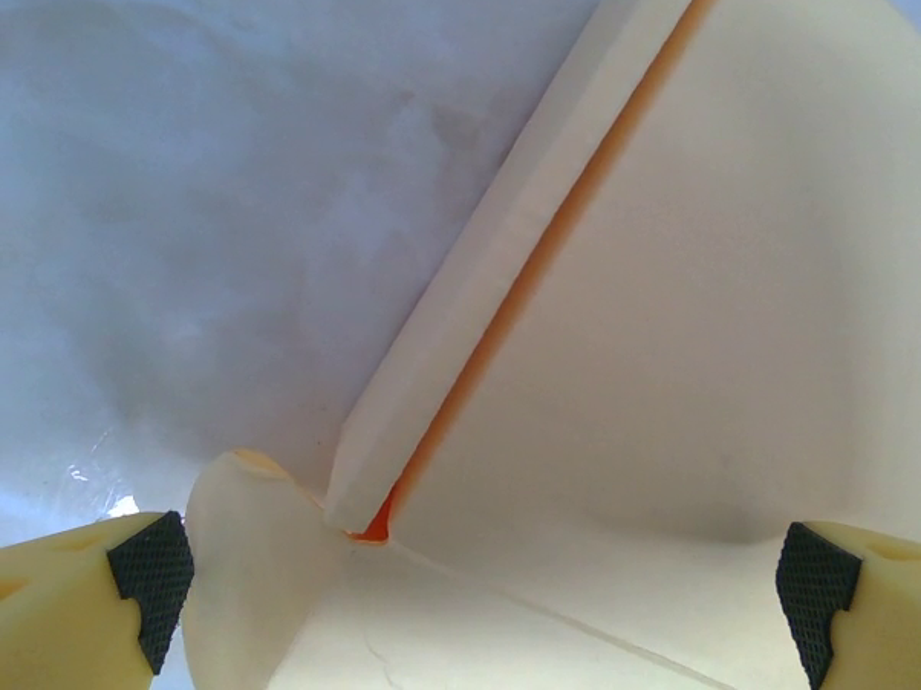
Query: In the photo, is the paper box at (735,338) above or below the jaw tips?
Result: Above.
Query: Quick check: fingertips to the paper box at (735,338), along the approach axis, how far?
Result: ~1.0 inches.
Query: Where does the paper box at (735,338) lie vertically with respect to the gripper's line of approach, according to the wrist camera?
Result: Up: 0.9 inches.
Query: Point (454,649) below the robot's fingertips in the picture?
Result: Yes.
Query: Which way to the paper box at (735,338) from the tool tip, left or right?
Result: Right.
